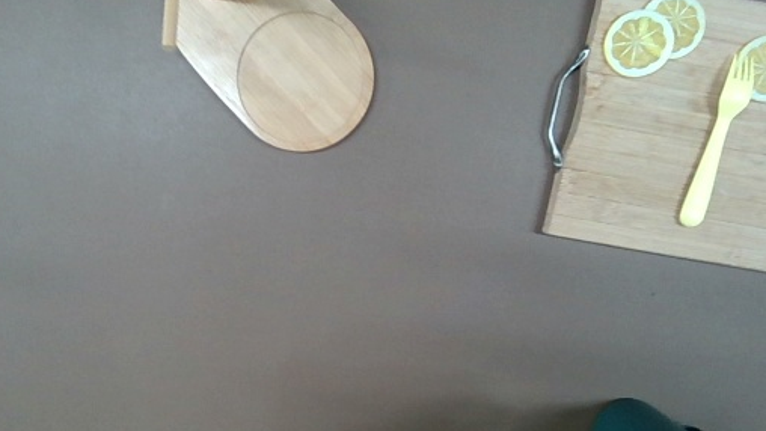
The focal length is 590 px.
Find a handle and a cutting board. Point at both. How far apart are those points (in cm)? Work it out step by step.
Handle: pixel (700, 192), depth ≈ 54.9 cm
Cutting board: pixel (640, 128), depth ≈ 54.6 cm
Offset in the image plane ≈ 8.4 cm
Depth offset = 54.9 - 54.6 = 0.3 cm
Straight-line distance = √(offset in the image plane² + depth offset²) = √(8.4² + 0.3²) = 8.4 cm
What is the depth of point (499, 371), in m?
0.610
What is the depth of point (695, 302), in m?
0.593
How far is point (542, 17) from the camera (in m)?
0.546
